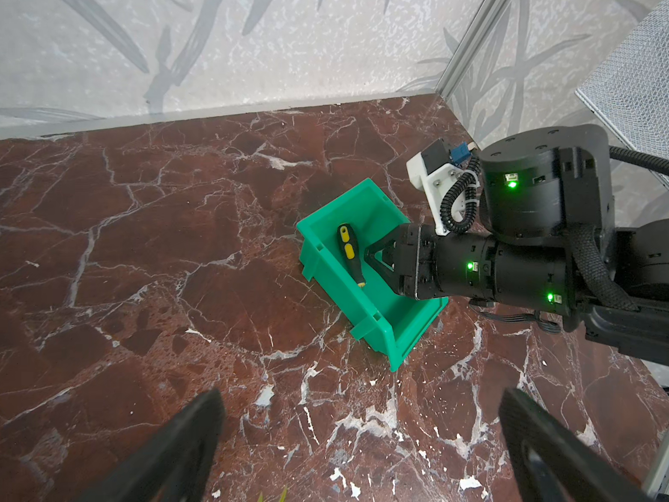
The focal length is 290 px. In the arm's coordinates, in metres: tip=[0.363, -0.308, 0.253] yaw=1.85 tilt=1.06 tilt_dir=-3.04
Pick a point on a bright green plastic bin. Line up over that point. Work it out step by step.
Bright green plastic bin: at (378, 322)
Going straight down, the gripper lands at: (283, 431)
Error right in the image ~ 0.075 m
Error up in the image ~ 0.086 m
Image right, in the arm's axes = (cos(yaw), sin(yaw)) = (cos(1.85), sin(1.85)) = (-0.276, 0.961)
Image up, in the arm's axes = (-sin(yaw), cos(yaw)) = (-0.961, -0.276)
Move = error right * image right + error up * image up = 0.075 * (-0.276, 0.961) + 0.086 * (-0.961, -0.276) = (-0.103, 0.048) m
New position = tip + move = (0.363, -0.308) + (-0.103, 0.048) = (0.260, -0.260) m
Distance to move = sqrt((-0.103)**2 + 0.048**2) = 0.114 m
Already lined up (within 0.02 m)? 0.114 >= 0.02, so no
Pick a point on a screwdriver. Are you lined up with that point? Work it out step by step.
Screwdriver: at (347, 240)
Going straight down, the gripper lands at: (283, 431)
Error right in the image ~ 0.051 m
Error up in the image ~ 0.200 m
Image right, in the arm's axes = (cos(yaw), sin(yaw)) = (cos(1.85), sin(1.85)) = (-0.276, 0.961)
Image up, in the arm's axes = (-sin(yaw), cos(yaw)) = (-0.961, -0.276)
Move = error right * image right + error up * image up = 0.051 * (-0.276, 0.961) + 0.200 * (-0.961, -0.276) = (-0.206, -0.006) m
New position = tip + move = (0.363, -0.308) + (-0.206, -0.006) = (0.157, -0.314) m
Distance to move = sqrt((-0.206)**2 + (-0.006)**2) = 0.206 m
Lined up (within 0.02 m)? 0.206 >= 0.02, so no
